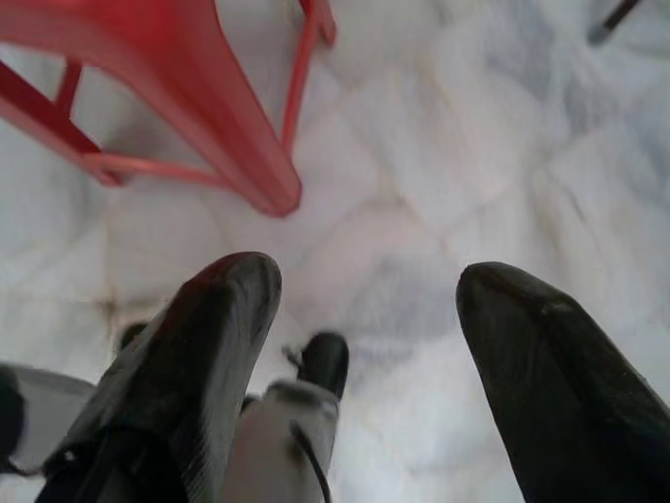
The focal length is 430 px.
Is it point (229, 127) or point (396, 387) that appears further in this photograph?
point (396, 387)

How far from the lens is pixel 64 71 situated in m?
0.567

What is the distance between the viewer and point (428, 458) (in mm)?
618

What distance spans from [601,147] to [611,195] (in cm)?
7.7

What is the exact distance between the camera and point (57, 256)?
67.0 cm

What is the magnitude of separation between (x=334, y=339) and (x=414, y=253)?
17.7cm

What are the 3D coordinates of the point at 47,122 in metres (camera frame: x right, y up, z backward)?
(-0.326, 0.145, -0.480)

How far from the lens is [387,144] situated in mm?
662

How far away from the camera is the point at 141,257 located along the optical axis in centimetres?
66.3

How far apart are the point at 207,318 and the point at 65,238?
2.389 feet

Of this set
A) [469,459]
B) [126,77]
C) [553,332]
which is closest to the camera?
[553,332]

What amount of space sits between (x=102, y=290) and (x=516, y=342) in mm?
710

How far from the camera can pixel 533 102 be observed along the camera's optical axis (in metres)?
0.661

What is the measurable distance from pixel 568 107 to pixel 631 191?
0.161 meters

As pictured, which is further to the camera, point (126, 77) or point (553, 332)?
point (126, 77)

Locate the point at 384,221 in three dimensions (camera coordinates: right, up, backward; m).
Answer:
(0.080, 0.042, -0.652)

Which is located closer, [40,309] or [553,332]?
[553,332]

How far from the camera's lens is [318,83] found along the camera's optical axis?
0.672 m

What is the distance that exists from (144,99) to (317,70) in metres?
0.412

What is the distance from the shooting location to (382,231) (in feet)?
2.135

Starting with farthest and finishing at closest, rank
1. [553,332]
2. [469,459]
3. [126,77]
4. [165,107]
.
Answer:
[469,459]
[165,107]
[126,77]
[553,332]

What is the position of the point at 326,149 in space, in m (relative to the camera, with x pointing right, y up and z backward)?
(-0.011, 0.157, -0.664)

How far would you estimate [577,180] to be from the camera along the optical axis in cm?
64.9
